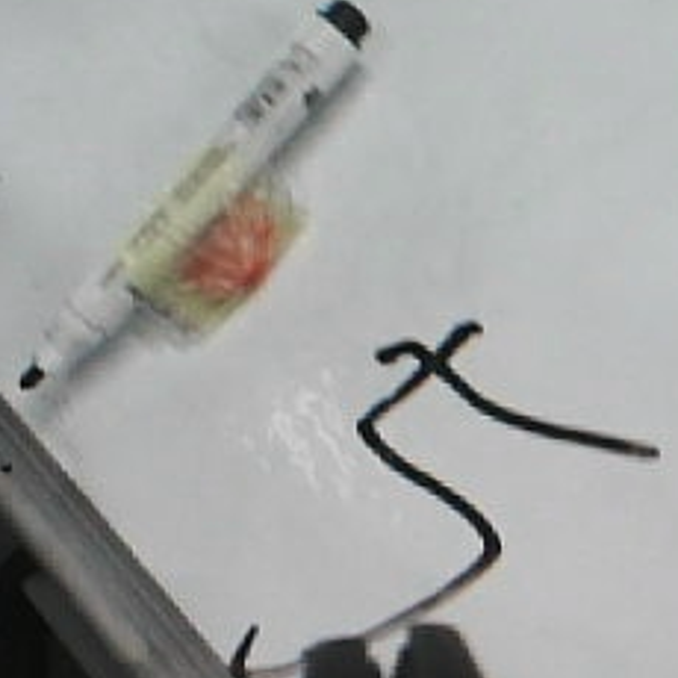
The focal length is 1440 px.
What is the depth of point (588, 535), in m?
0.319
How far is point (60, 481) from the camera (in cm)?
38.2
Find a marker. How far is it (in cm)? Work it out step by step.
Pixel: (325, 48)
Edge pixels: (31, 387), (359, 13)
Apparent size = sqrt((359 - 31)^2 + (387 - 13)^2) = 497 px
True size ≈ 13.0 cm
Distance from the camera = focal length * true size / apparent size = 1440 * 13.0 / 497 = 37.7 cm
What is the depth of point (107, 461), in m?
0.379
